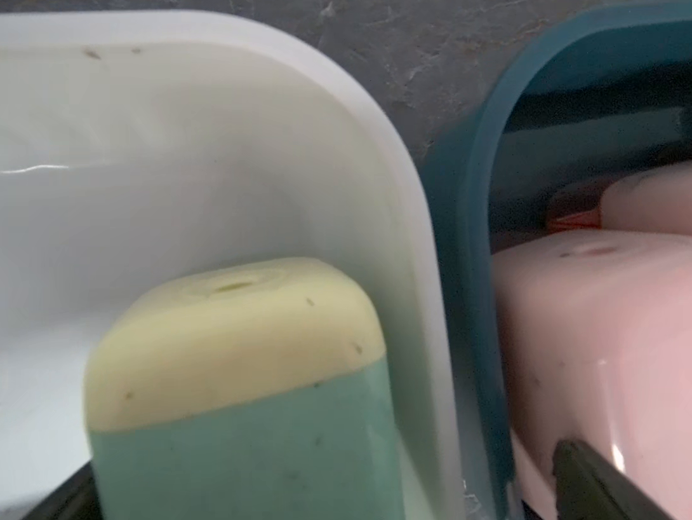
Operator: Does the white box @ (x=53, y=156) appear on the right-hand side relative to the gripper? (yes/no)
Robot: No
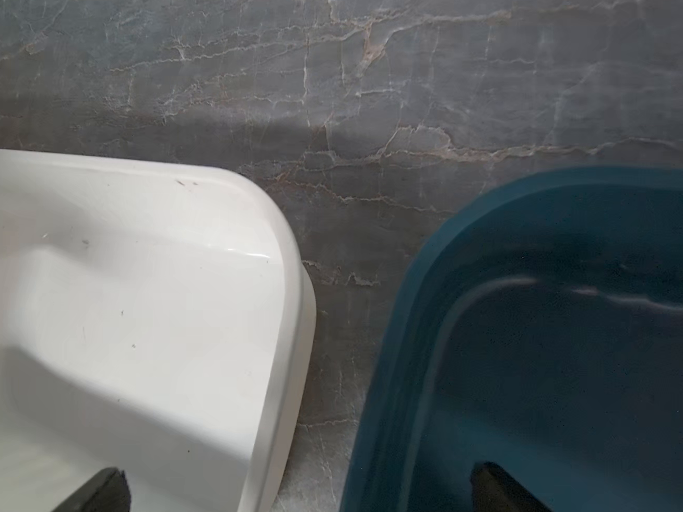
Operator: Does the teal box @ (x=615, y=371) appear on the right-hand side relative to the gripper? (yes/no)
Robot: Yes
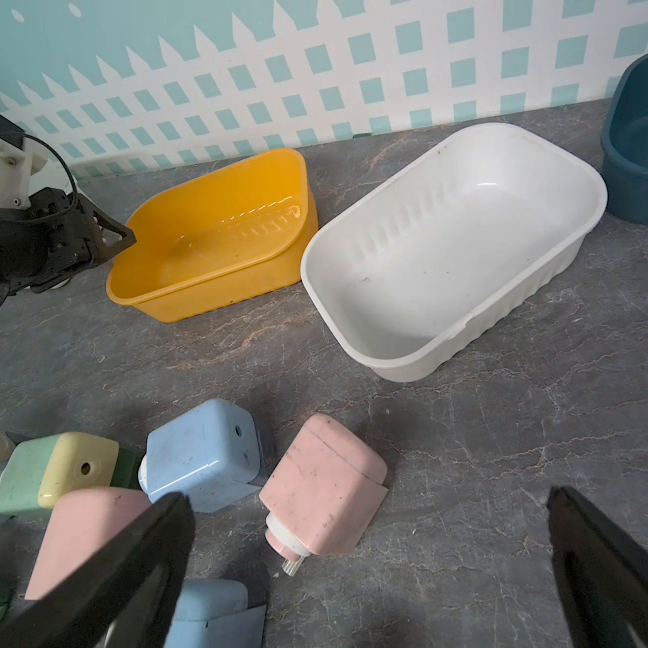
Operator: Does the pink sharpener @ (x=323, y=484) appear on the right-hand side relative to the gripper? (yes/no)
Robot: No
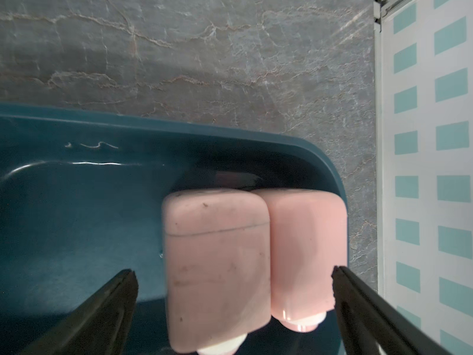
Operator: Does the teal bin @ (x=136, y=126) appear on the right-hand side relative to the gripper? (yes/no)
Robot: No
